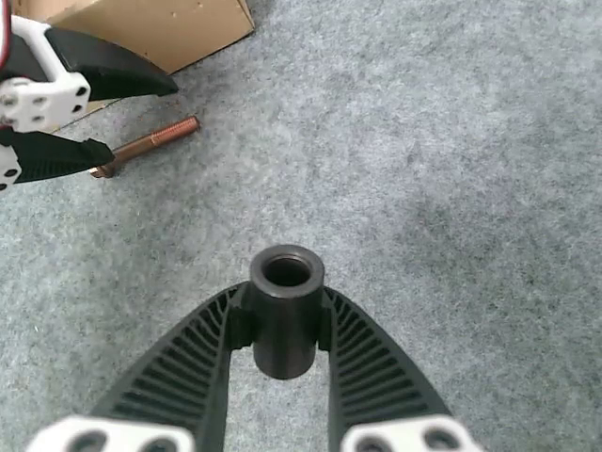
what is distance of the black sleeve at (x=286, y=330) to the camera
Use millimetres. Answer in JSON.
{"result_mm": 114}

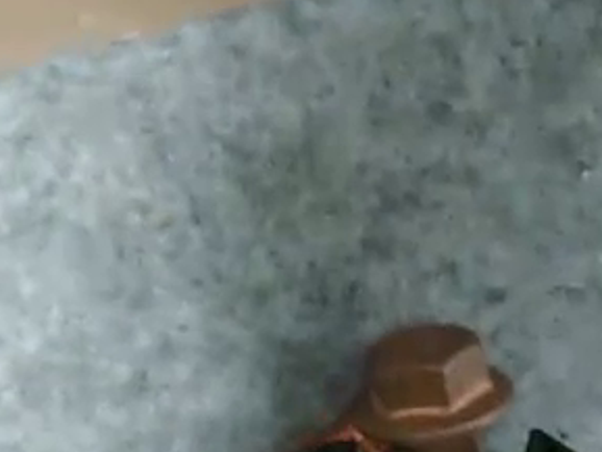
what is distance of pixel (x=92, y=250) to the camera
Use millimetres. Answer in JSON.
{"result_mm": 125}

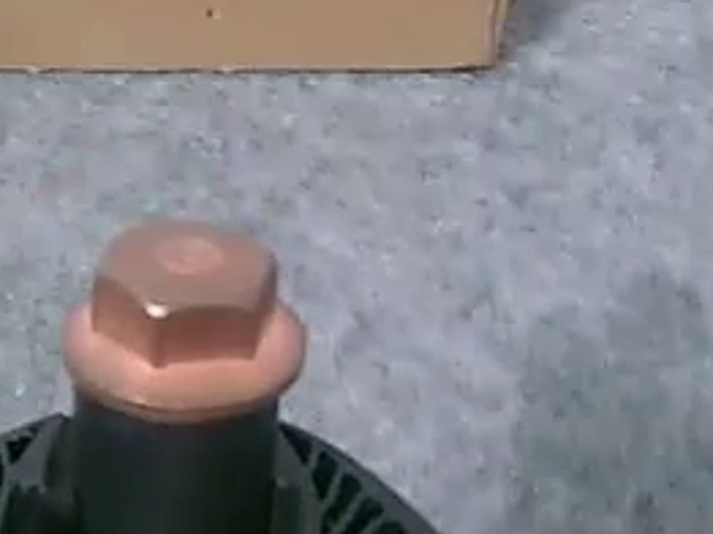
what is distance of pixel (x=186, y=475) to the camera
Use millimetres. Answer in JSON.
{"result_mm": 111}

